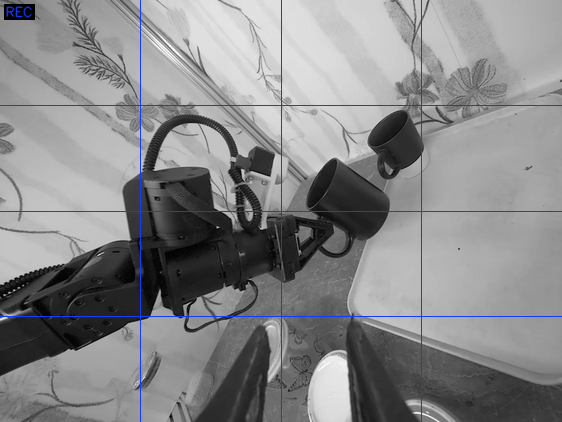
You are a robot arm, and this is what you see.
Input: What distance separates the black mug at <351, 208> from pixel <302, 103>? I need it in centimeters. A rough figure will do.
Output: About 46 centimeters
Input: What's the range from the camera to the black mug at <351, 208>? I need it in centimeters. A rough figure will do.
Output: About 31 centimeters
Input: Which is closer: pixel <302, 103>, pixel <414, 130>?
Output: Pixel <414, 130>
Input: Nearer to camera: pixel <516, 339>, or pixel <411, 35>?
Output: Pixel <516, 339>
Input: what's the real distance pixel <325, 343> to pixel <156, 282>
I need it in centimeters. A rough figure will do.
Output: About 29 centimeters
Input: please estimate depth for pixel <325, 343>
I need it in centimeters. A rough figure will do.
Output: About 41 centimeters
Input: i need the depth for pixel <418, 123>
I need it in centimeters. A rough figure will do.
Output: About 53 centimeters
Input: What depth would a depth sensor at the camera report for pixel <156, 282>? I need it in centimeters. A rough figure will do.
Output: About 25 centimeters
